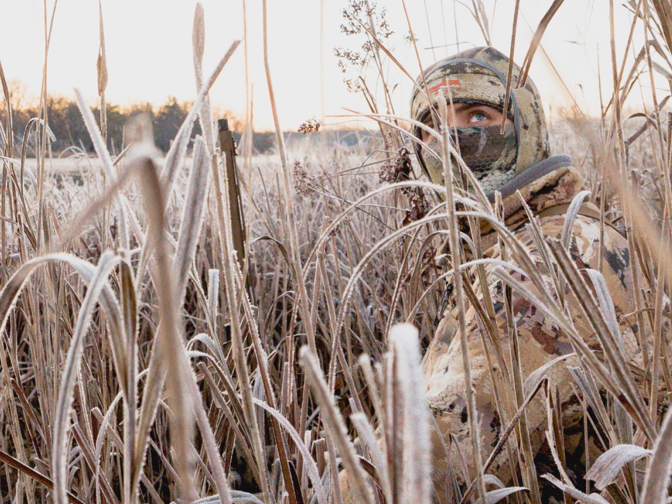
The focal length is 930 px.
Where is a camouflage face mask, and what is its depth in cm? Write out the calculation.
Position in the image: (489, 139)
Edges: (437, 63), (526, 171)
Size in pixels = √((526 - 437)² + (171 - 63)²) = 140 px
True size ≈ 30.1 cm
Depth = focal length · true size / size in pixels = 930 · 30.1 / 140 = 199.9 cm
